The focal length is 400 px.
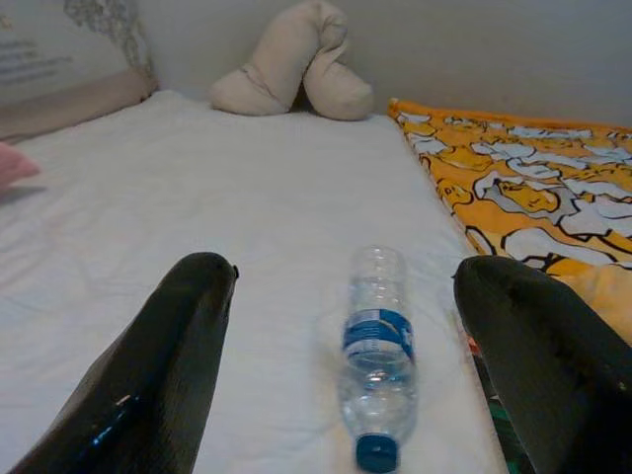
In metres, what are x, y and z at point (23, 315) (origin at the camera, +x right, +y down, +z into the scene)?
(-0.262, 0.070, 0.360)

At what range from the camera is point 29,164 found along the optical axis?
55.2cm

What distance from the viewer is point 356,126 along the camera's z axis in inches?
40.89

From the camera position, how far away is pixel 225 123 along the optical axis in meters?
0.961

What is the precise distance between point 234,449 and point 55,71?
2.975ft

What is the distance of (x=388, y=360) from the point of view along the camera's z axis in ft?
0.990

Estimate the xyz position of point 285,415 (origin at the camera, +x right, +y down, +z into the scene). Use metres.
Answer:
(-0.021, 0.132, 0.297)

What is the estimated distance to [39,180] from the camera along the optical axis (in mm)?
611

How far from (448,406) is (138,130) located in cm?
82.5

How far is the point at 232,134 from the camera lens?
888 millimetres

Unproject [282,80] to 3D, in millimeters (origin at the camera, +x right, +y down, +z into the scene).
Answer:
(-87, -423, 1084)

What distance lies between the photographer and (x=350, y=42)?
1.131 m

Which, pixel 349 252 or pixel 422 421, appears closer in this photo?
pixel 422 421

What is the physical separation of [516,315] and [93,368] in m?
0.074

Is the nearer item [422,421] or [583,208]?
[422,421]

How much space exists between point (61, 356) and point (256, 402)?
0.539ft

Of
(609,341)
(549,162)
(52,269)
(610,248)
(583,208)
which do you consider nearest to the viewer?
(609,341)

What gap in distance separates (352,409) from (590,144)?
41.09 inches

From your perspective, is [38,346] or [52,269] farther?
[52,269]

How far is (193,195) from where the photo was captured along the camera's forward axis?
2.005ft

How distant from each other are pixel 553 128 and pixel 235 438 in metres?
1.245

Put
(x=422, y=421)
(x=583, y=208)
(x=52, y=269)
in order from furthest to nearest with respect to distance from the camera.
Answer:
(x=583, y=208) → (x=52, y=269) → (x=422, y=421)

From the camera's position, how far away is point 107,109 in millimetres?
983
